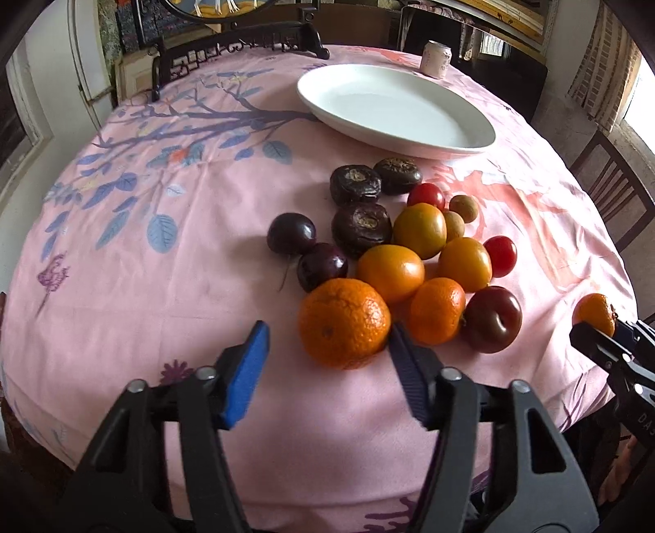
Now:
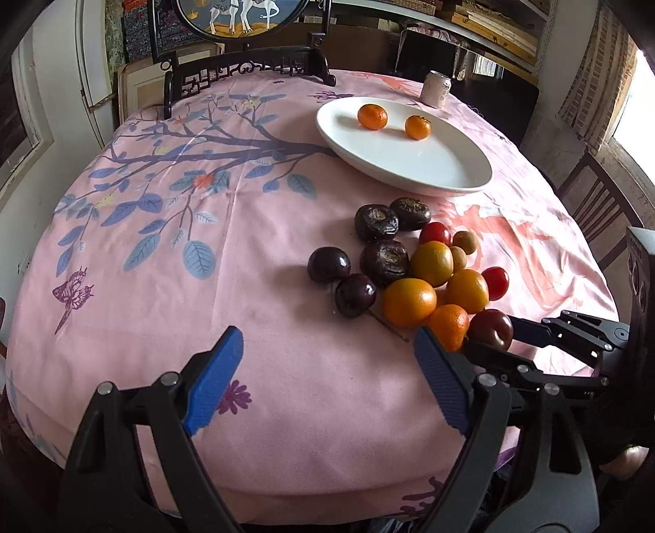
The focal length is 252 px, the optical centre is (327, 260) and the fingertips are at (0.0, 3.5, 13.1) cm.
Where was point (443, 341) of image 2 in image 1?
[431, 325]
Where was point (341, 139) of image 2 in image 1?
[322, 102]
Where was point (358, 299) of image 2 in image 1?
[323, 272]
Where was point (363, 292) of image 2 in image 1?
[329, 264]
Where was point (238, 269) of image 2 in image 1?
[198, 240]
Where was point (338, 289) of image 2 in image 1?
[301, 261]
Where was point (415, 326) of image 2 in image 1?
[396, 304]
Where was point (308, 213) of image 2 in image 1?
[279, 178]
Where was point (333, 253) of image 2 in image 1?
[295, 219]
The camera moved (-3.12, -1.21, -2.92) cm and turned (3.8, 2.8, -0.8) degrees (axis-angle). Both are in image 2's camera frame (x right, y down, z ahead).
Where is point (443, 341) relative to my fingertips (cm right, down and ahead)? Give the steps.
In image 1: (431, 325)
Lens distortion: too large to triangulate
Depth ≈ 14.9 cm
Right of the camera ≈ 7.7 cm
Down from the camera ≈ 5.4 cm
From the fingertips = (right, down, depth) - fingertips = (7.7, 5.4, 14.9) - (0.0, 3.5, 13.1) = (7.7, 1.9, 1.8) cm
Is that point where the fingertips would close? no
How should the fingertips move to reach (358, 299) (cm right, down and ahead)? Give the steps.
In image 1: (323, 272)
Lens distortion: small
Without the rotation = (323, 272) rotated by (-3.8, -2.8, 0.8) degrees = (310, 289)
Parallax in x = 310 - 358 = -48 px
Pixels from centre = 310 - 327 = -17 px
Depth = (focal length · move right - pixels from centre · move ahead) / parallax = (252 · (-3.12) - (-17) · (-2.92)) / (-48) = (-786.24 - 49.64) / (-48) = -835.88 / (-48) = 17.4 cm
Right of the camera = (x - centre x) · depth / focal length = (358 - 327) · 17.4 / 252 = 2.1 cm
Down from the camera = (y - centre y) · depth / focal length = (299 - 260) · 17.4 / 252 = 2.7 cm
From the fingertips = (right, down, depth) - fingertips = (2.1, 2.7, 17.4) - (0.0, 3.5, 13.1) = (2.1, -0.8, 4.3) cm
Is that point where the fingertips would close? no
